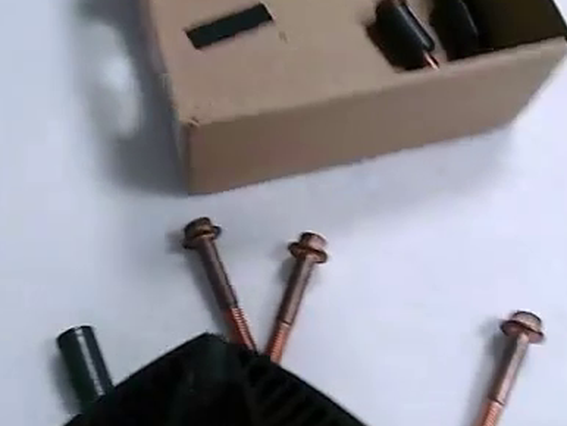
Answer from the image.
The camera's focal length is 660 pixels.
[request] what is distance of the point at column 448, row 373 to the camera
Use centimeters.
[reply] 30.6 cm
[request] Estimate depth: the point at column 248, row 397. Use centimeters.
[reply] 11.3 cm
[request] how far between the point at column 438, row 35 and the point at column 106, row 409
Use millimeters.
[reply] 351 mm
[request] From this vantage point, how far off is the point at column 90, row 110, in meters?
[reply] 0.369 m
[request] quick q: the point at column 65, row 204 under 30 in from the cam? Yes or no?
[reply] Yes
